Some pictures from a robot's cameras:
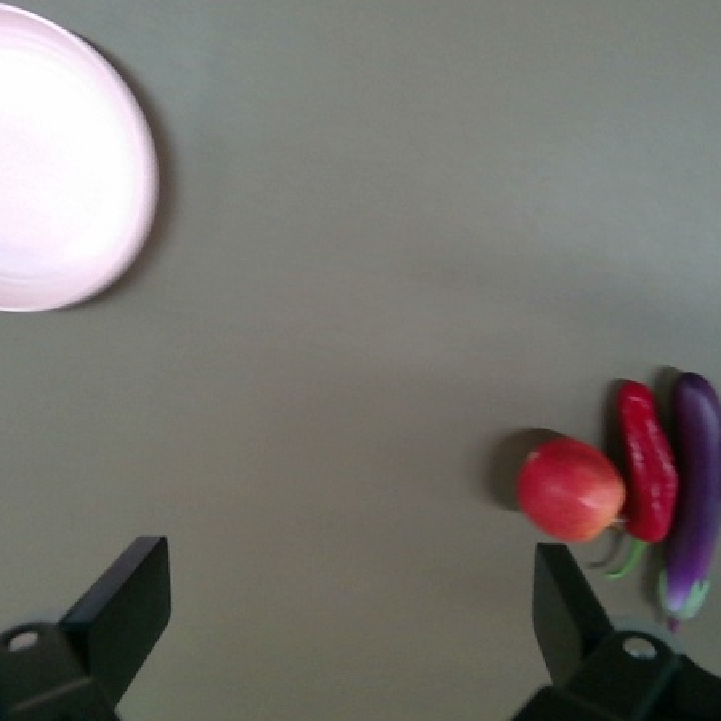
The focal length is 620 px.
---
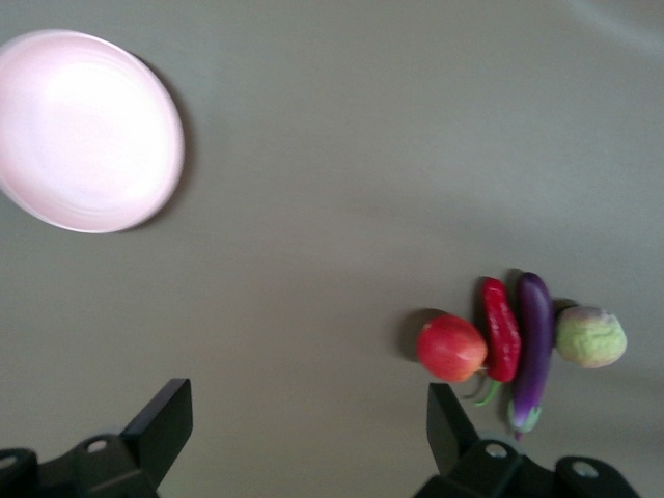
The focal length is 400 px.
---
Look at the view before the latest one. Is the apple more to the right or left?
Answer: right
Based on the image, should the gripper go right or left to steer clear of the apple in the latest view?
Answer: left
